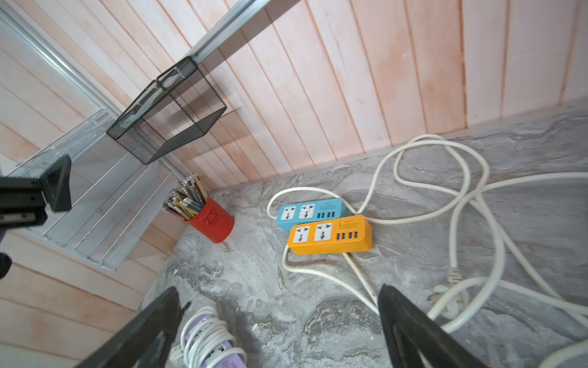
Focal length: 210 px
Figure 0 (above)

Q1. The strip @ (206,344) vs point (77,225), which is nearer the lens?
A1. The strip @ (206,344), I think.

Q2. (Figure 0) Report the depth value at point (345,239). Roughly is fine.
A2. It's about 14 inches away.

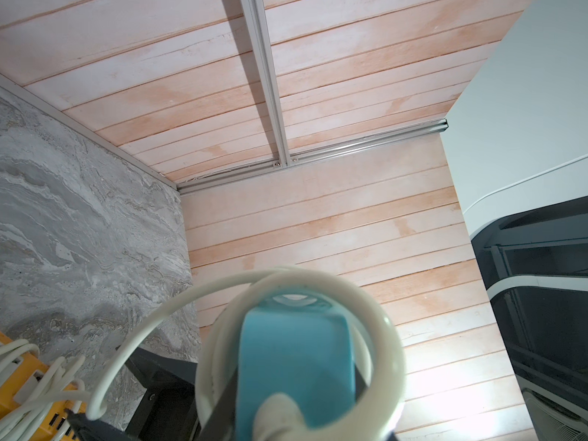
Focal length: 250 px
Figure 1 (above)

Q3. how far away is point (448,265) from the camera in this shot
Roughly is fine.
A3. That's 32 inches.

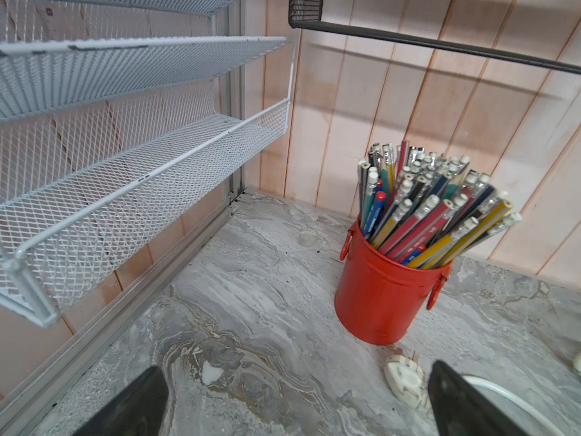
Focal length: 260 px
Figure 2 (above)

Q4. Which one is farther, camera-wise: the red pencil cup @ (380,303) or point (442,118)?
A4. It would be point (442,118).

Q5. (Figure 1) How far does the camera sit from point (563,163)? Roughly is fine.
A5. That's 56 inches.

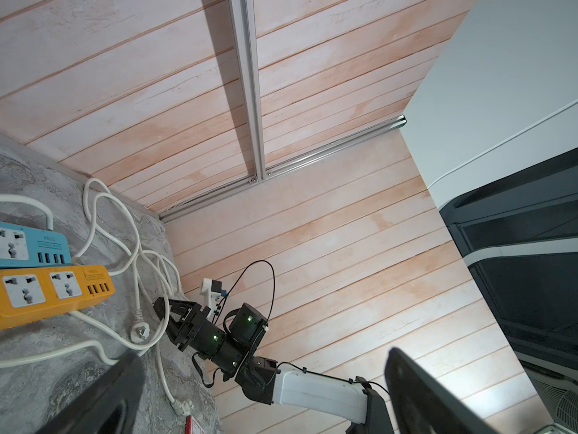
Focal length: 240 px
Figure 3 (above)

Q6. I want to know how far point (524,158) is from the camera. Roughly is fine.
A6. About 67 inches from the camera.

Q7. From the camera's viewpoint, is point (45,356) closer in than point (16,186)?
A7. Yep

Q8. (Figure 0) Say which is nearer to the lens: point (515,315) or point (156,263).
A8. Point (515,315), by the look of it.

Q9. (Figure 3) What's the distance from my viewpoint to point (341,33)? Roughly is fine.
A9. Point (341,33) sits about 20 inches away.

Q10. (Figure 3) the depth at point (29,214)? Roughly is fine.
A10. Roughly 12 inches from the viewpoint.

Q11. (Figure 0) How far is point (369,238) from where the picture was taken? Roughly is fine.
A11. Estimated at 14 inches.

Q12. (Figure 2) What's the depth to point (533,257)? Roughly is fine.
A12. I'd say 17 inches.

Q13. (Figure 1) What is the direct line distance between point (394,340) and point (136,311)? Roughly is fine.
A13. Best guess: 23 inches.

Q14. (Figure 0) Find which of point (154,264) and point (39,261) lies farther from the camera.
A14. Point (154,264) sits farther back.

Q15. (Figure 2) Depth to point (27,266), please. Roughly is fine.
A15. I'd say 5 inches.

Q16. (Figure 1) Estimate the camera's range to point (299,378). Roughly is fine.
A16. The camera is 3 inches from point (299,378).

